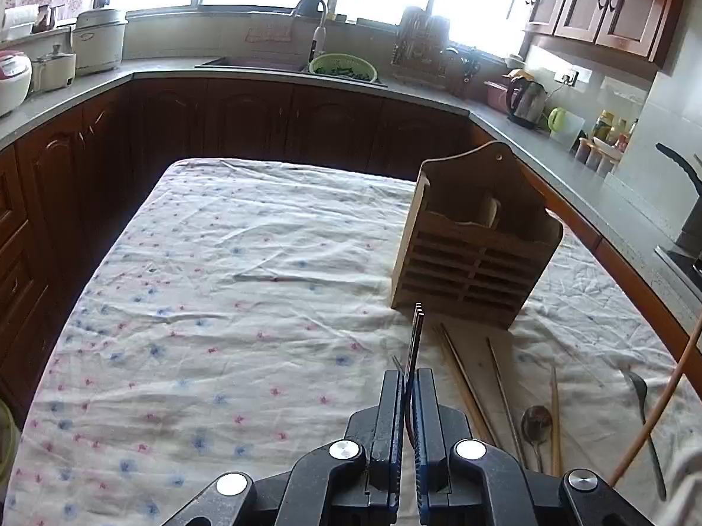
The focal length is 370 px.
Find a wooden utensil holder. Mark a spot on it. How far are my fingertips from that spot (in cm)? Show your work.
Where the fingertips would meet: at (402, 381), depth ≈ 13.1 cm
Wooden utensil holder: at (473, 247), depth ≈ 34.5 cm
Forward = object depth − fingertip depth = 34.5 − 13.1 = 21.4 cm
Right of the fingertips ≈ 6.8 cm
Down from the fingertips ≈ -7.2 cm
Distance = √(forward² + right² + down²) = √(21.4² + 6.8² + (-7.2)²) = 23.6 cm
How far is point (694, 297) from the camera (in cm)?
54.0
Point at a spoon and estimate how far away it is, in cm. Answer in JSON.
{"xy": [535, 425], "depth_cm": 29.2}
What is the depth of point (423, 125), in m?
1.40
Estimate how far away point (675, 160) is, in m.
0.65
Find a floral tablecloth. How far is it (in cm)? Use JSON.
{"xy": [214, 313], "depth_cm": 31.2}
